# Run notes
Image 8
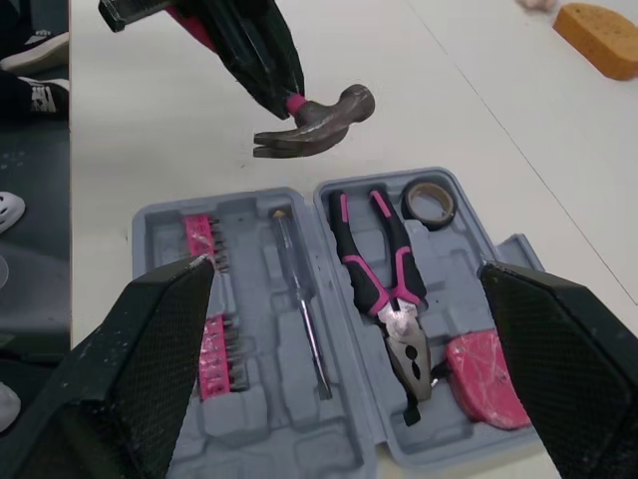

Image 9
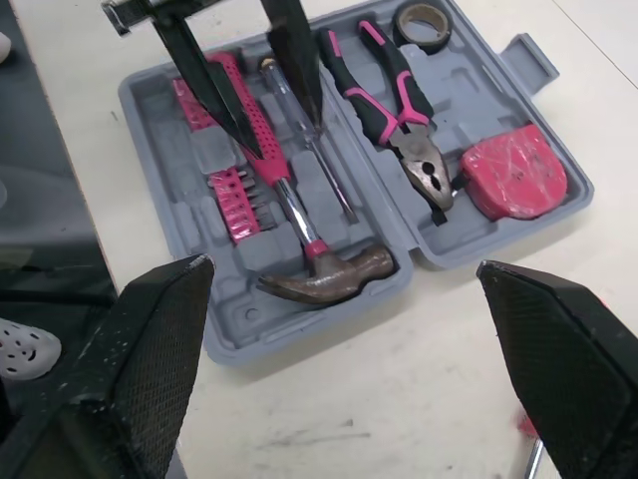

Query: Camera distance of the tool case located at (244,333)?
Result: 0.207 meters
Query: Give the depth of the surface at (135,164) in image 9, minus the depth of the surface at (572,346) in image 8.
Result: 0.184 meters
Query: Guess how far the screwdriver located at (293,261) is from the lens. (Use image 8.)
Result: 0.265 meters
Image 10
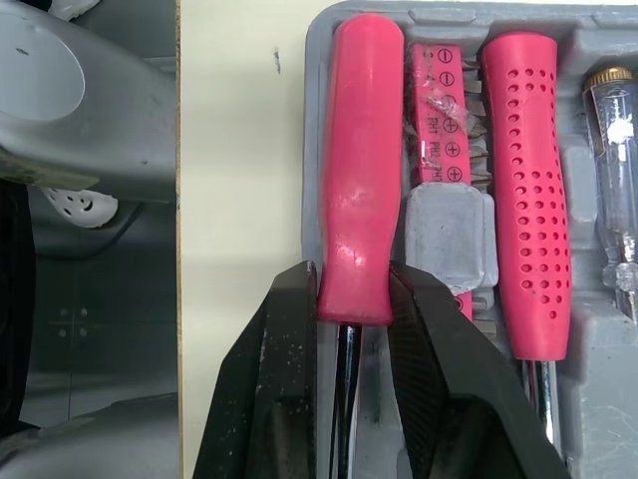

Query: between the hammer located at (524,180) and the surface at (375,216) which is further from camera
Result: the hammer located at (524,180)
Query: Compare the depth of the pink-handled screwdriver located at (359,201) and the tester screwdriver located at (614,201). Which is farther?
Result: the tester screwdriver
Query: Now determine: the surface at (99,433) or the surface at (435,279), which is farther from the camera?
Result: the surface at (99,433)
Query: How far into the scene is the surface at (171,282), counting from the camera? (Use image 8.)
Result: 0.075 meters
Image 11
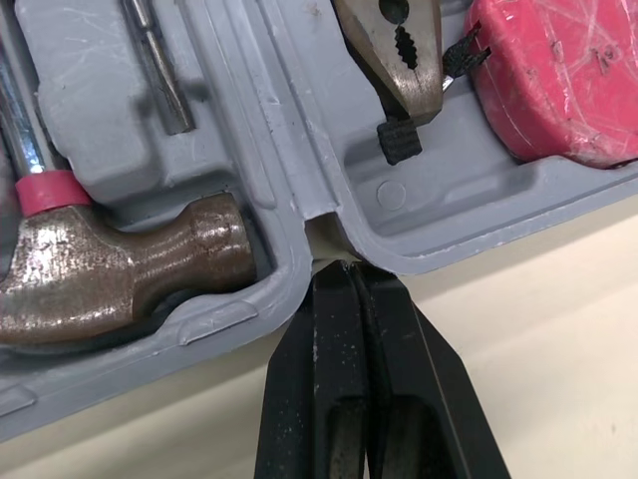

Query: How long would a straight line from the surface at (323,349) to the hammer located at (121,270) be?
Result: 0.046 meters
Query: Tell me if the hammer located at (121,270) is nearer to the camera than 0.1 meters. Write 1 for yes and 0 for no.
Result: 1
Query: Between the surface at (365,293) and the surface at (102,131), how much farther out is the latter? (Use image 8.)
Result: 0.077 meters
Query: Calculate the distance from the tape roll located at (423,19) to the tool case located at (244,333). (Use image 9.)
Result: 0.256 meters
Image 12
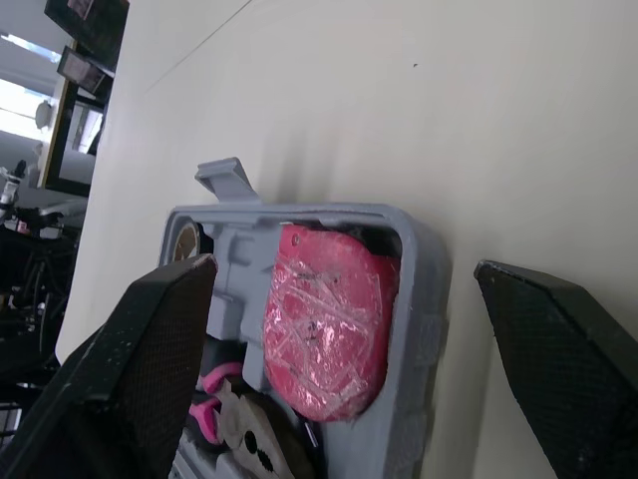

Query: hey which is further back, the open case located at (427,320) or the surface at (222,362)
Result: the surface at (222,362)
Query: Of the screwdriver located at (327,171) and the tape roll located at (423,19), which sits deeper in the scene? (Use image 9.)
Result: the tape roll
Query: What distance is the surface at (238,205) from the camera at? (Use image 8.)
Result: 0.280 meters
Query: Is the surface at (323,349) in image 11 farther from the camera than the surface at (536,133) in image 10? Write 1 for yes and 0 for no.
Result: 0
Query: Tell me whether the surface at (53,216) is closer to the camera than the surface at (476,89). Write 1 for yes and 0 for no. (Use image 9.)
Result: 0
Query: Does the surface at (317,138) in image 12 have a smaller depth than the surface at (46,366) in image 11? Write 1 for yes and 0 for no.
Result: 0
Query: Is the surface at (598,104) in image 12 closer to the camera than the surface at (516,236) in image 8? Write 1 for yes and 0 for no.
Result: 1
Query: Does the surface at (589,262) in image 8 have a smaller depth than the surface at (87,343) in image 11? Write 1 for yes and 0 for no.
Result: 0
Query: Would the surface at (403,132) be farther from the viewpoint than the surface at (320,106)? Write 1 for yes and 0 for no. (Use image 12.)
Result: 0
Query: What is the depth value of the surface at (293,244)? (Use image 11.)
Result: 0.082 meters
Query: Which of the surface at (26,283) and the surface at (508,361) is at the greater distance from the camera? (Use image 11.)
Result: the surface at (508,361)
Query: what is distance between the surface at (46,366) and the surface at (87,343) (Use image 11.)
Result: 0.008 meters
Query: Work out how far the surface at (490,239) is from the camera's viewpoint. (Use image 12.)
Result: 0.099 meters
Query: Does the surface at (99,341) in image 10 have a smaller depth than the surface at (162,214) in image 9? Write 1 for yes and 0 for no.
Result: 0
